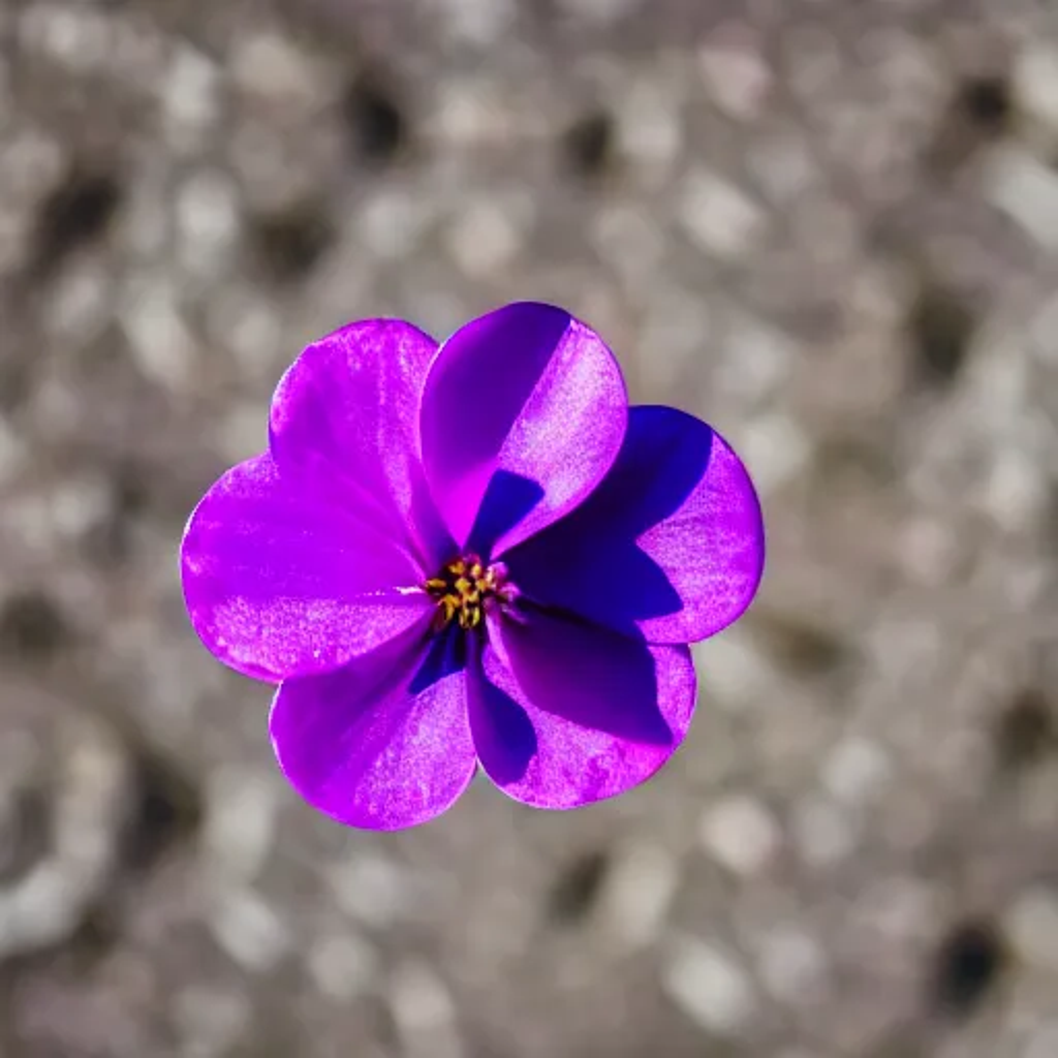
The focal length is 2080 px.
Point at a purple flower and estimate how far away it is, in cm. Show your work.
Location: (472, 569)
Edge pixels: (191, 610), (761, 523)
Size in pixels = √((761 - 191)² + (610 - 523)²) = 577 px
Physical size ≈ 2.8 cm
Depth = focal length · physical size / size in pixels = 2080 · 2.8 / 577 = 10.1 cm
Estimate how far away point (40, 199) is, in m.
0.183
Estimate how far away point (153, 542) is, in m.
0.181
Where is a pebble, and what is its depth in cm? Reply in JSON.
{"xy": [709, 986], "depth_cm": 18.0}
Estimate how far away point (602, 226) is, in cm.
18.0
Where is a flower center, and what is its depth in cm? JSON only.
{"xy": [468, 592], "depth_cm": 10.2}
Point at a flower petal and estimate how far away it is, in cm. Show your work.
Location: (656, 538)
Edge pixels: (552, 606), (744, 470)
Size in pixels = √((744 - 552)² + (606 - 470)²) = 235 px
Physical size ≈ 1.1 cm
Depth = focal length · physical size / size in pixels = 2080 · 1.1 / 235 = 9.7 cm
